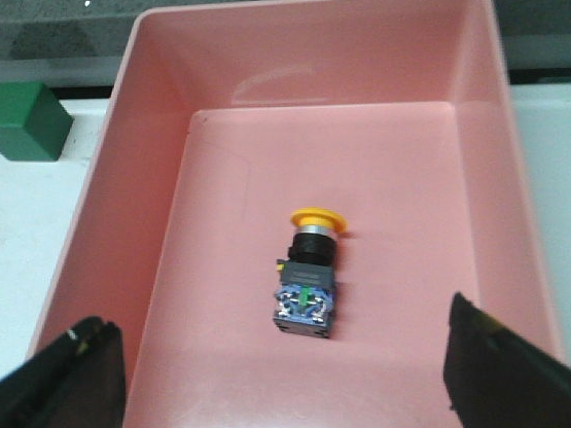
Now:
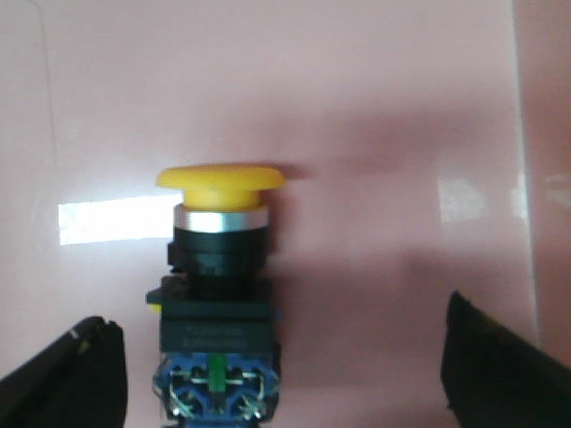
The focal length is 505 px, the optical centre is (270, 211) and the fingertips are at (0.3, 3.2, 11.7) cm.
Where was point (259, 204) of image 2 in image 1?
[335, 231]
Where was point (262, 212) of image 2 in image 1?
[335, 234]
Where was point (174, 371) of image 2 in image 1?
[283, 293]
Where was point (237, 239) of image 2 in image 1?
[321, 237]
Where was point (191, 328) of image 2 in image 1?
[295, 273]
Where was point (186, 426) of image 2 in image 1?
[285, 318]
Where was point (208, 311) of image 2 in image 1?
[304, 267]
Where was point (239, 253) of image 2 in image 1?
[322, 243]
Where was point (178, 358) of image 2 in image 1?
[286, 286]
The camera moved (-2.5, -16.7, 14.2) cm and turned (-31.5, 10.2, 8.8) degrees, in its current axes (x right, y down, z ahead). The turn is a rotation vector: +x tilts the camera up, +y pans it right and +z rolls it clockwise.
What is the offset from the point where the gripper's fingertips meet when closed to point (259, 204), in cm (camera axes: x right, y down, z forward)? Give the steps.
Same point in image 1: (335, 231)
Lens distortion: small
With the camera's turn undone = (335, 231) rotated by (31.5, -10.2, -8.8) degrees = (224, -75)
Disparity in y = -75 − 204 = -279 px
Pixels from centre = -75 − 211 = -286 px
Depth = (focal length × move down − pixels from centre × move ahead) ÷ disparity = (505 × (-16.7) − (-286) × 14.2) ÷ (-279) = (-8433.5 − (-4061.2)) ÷ (-279) = -4372.3 ÷ (-279) = 15.7 cm
Right of the camera = (x − centre x) × depth ÷ focal length = (259 − 270) × 15.7 ÷ 505 = -0.3 cm
Down from the camera = (y − centre y) × depth ÷ focal length = (204 − 211) × 15.7 ÷ 505 = -0.2 cm
From the fingertips = (right, down, depth) − fingertips = (-0.3, -0.2, 15.7) − (0.3, 3.2, 11.7) = (-0.6, -3.4, 4.0) cm
Is that point where the fingertips would close? no
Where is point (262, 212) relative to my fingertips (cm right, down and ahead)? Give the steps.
Same point in image 1: (335, 234)
Lens distortion: small
With the camera's turn undone = (335, 234) rotated by (31.5, -10.2, -8.8) degrees = (225, -71)
Disparity in y = -71 − 212 = -283 px
Pixels from centre = -71 − 211 = -282 px
Depth = (focal length × move down − pixels from centre × move ahead) ÷ disparity = (505 × (-16.7) − (-282) × 14.2) ÷ (-283) = (-8433.5 − (-4004.4)) ÷ (-283) = -4429.1 ÷ (-283) = 15.7 cm
Right of the camera = (x − centre x) × depth ÷ focal length = (262 − 270) × 15.7 ÷ 505 = -0.2 cm
Down from the camera = (y − centre y) × depth ÷ focal length = (212 − 211) × 15.7 ÷ 505 = 0.0 cm
From the fingertips = (right, down, depth) − fingertips = (-0.2, 0.0, 15.7) − (0.3, 3.2, 11.7) = (-0.5, -3.2, 4.0) cm
Is that point where the fingertips would close? no
